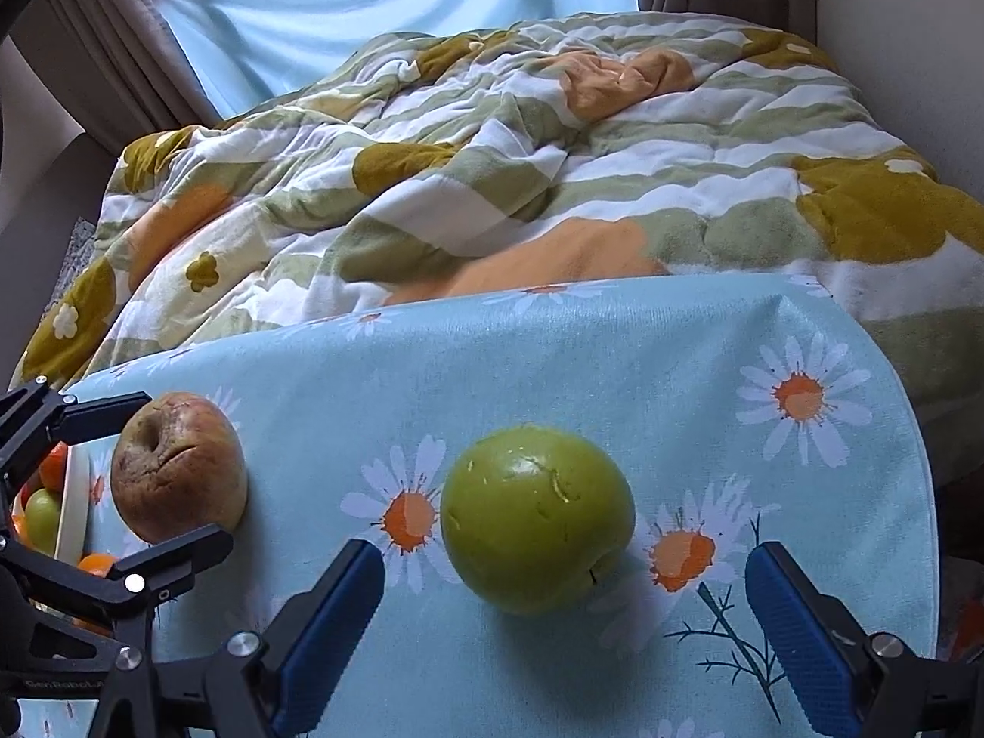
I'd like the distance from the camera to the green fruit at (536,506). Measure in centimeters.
~11.0 cm
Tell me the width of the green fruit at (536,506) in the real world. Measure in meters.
~0.051 m
